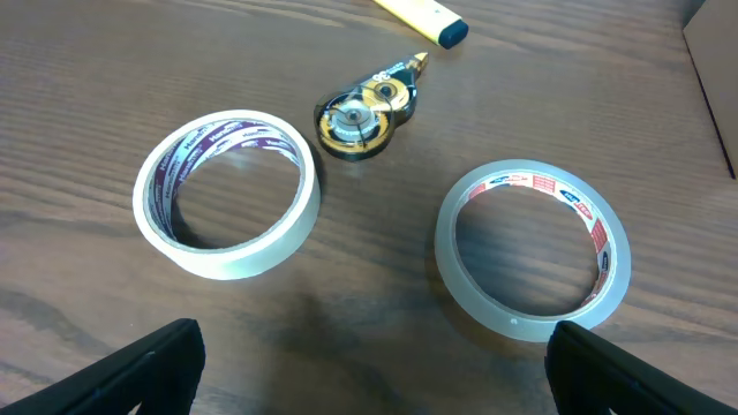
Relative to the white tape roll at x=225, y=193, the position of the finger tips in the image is lower.
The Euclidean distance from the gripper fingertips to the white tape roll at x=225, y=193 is 5.8 inches.
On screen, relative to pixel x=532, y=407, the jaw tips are higher.
